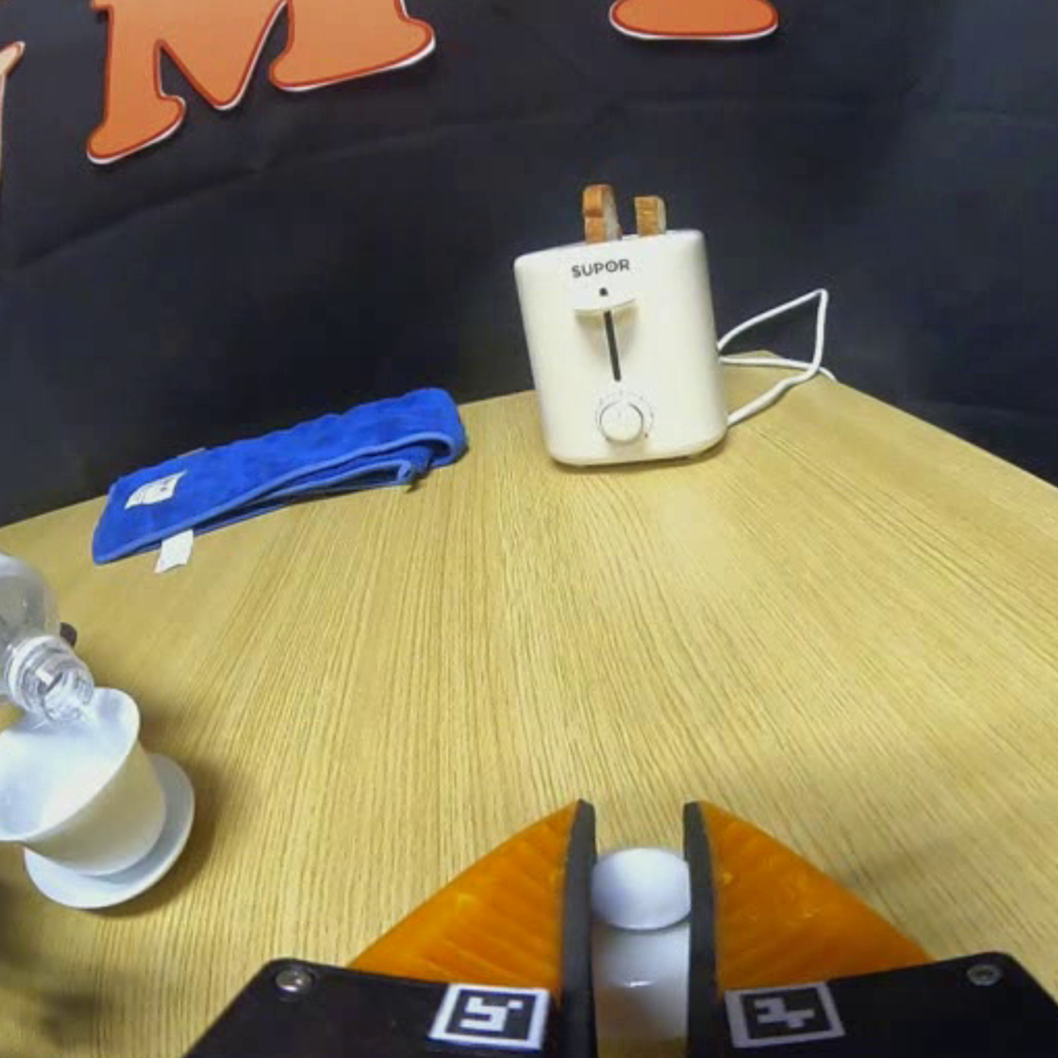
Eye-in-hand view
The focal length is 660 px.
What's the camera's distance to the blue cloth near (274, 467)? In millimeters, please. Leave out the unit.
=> 498
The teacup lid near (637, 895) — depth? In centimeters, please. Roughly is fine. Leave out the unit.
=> 11
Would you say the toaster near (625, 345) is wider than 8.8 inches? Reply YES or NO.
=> NO
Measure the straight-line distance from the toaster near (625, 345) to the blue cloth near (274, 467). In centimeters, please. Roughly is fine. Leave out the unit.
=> 32
